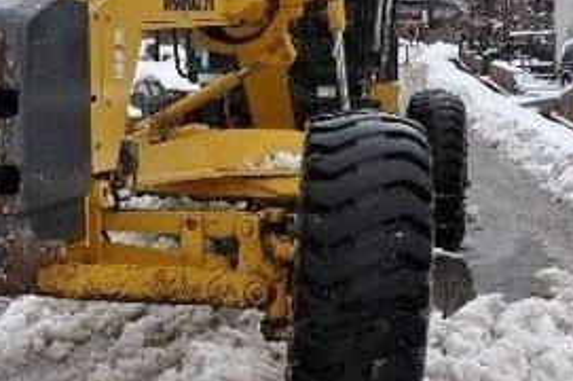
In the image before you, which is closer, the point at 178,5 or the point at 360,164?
the point at 360,164

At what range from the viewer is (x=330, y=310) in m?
3.24

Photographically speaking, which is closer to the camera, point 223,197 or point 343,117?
point 343,117

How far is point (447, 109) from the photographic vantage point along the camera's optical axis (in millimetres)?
7368

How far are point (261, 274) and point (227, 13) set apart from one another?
4.38ft

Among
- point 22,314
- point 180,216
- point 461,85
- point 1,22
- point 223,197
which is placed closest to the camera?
point 1,22

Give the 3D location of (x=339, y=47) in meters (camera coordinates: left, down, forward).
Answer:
(-0.26, -0.70, 5.56)

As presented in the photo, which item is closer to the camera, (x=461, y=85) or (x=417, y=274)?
(x=417, y=274)

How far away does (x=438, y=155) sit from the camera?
23.4ft

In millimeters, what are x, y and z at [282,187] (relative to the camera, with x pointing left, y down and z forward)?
(17, -13, 4469)

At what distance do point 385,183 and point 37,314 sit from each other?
2855 millimetres

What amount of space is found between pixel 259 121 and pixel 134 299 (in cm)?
284

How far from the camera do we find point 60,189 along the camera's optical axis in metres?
3.40

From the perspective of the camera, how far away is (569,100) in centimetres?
2048

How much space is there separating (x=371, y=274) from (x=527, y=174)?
28.9 feet

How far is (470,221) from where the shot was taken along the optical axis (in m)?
8.92

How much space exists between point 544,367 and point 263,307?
1.37m

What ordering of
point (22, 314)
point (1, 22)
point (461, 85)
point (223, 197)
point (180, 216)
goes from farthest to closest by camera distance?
point (461, 85)
point (22, 314)
point (223, 197)
point (180, 216)
point (1, 22)

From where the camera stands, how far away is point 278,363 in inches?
186

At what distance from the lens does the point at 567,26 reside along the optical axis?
3997 cm

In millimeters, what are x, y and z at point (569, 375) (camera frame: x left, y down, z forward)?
(-1090, 711, 4337)

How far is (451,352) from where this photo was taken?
454 centimetres

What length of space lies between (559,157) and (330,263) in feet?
29.6
